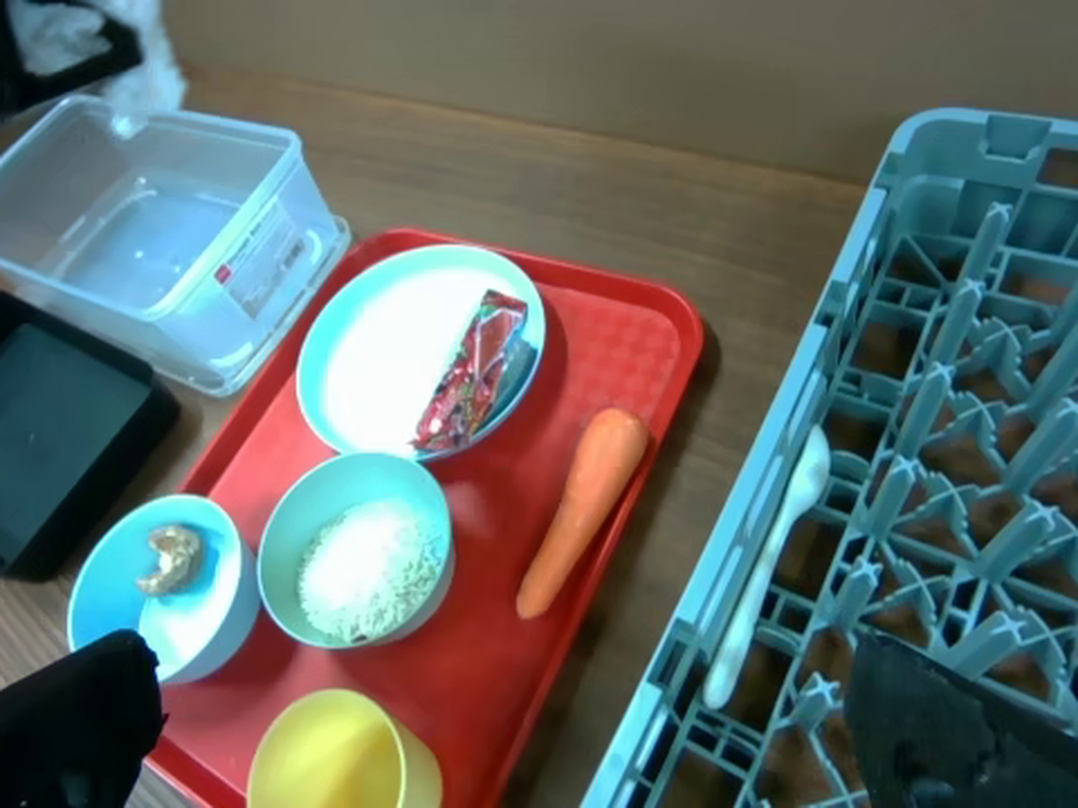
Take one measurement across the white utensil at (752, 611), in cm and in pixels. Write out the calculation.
True span ~ 14.8 cm
Edges: (712, 708), (825, 439)
Span in the image = sqrt((825 - 712)**2 + (708 - 439)**2) = 292 px
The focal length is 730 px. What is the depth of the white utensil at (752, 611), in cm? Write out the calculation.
Depth = focal length * true span / span in the image = 730 * 14.8 / 292 = 37.0 cm
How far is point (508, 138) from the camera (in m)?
0.638
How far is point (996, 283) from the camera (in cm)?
42.6
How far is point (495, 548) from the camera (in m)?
0.441
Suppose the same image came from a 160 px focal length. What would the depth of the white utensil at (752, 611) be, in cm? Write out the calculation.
Depth = focal length * true span / span in the image = 160 * 14.8 / 292 = 8.1 cm
